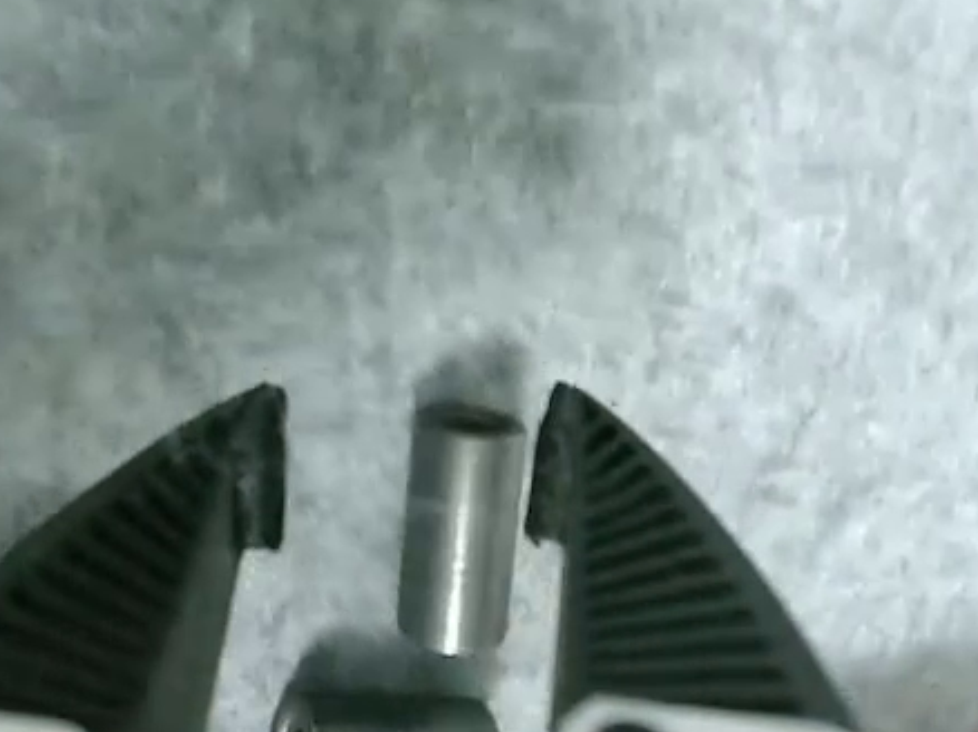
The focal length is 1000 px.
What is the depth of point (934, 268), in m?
0.20
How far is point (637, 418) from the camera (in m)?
0.18
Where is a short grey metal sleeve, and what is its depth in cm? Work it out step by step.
Location: (467, 449)
Edges: (451, 655), (471, 408)
Size in pixels = √((471 - 451)² + (655 - 408)²) = 248 px
Physical size ≈ 3.7 cm
Depth = focal length × physical size / size in pixels = 1000 × 3.7 / 248 = 14.9 cm
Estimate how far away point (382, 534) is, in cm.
16.4
